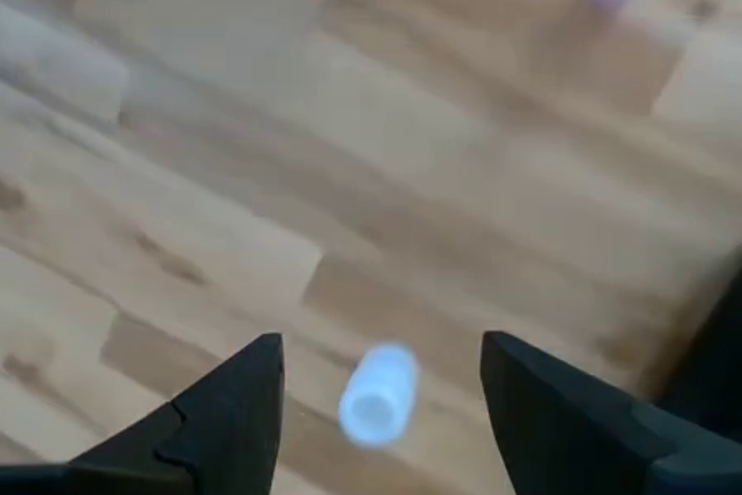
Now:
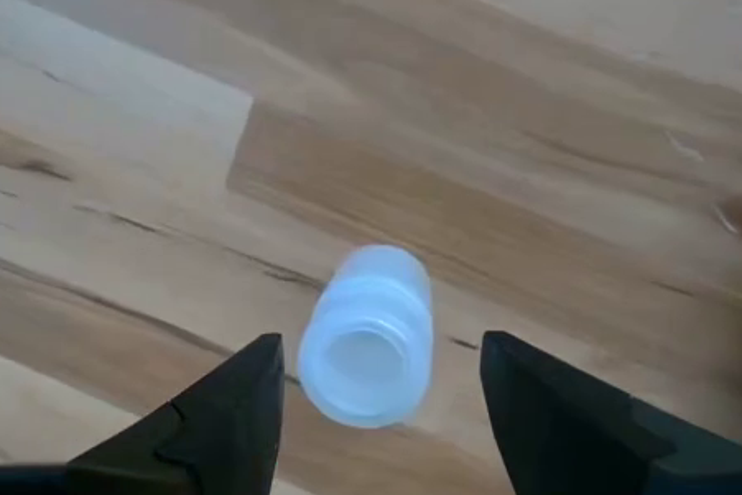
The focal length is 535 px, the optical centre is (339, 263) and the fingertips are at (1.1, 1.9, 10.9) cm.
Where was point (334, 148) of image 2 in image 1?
[369, 285]
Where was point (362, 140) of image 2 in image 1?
[386, 282]
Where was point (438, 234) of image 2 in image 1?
[426, 341]
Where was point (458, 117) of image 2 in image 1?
[443, 274]
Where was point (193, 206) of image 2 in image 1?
[279, 308]
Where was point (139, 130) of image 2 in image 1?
[252, 261]
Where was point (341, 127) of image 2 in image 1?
[374, 273]
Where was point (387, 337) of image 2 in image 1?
[387, 402]
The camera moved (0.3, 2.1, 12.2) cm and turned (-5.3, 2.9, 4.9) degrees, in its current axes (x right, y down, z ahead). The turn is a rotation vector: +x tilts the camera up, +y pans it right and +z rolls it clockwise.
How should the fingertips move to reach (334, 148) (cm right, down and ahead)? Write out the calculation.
Match in image 1: (369, 285)
Lens distortion: small
Without the rotation = (369, 285) rotated by (5.3, -2.9, -4.9) degrees = (342, 234)
Parallax in y = 234 - 148 = 86 px
Pixels from centre = 234 - 263 = -29 px
Depth = (focal length × move down - pixels from centre × move ahead) / parallax = (535 × 2.1 - (-29) × 12.2) / 86 = (1123.5 - (-353.8)) / 86 = 1477.3 / 86 = 17.2 cm
Right of the camera = (x - centre x) × depth / focal length = (334 - 339) × 17.2 / 535 = -0.2 cm
Down from the camera = (y - centre y) × depth / focal length = (148 - 263) × 17.2 / 535 = -3.7 cm
Offset = (right, down, depth) - fingertips = (-0.2, -3.7, 17.2) - (1.1, 1.9, 10.9) = (-1.3, -5.6, 6.3) cm
Would the fingertips close on that exact spot? no
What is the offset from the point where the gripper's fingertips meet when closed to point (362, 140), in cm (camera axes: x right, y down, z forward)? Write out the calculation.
Match in image 1: (386, 282)
Lens distortion: small
Without the rotation = (386, 282) rotated by (5.3, -2.9, -4.9) degrees = (358, 230)
Parallax in y = 230 - 140 = 90 px
Pixels from centre = 230 - 263 = -33 px
Depth = (focal length × move down - pixels from centre × move ahead) / parallax = (535 × 2.1 - (-33) × 12.2) / 90 = (1123.5 - (-402.6)) / 90 = 1526.1 / 90 = 17.0 cm
Right of the camera = (x - centre x) × depth / focal length = (362 - 339) × 17.0 / 535 = 0.7 cm
Down from the camera = (y - centre y) × depth / focal length = (140 - 263) × 17.0 / 535 = -3.9 cm
Offset = (right, down, depth) - fingertips = (0.7, -3.9, 17.0) - (1.1, 1.9, 10.9) = (-0.4, -5.8, 6.1) cm
Would the fingertips close on that exact spot? no
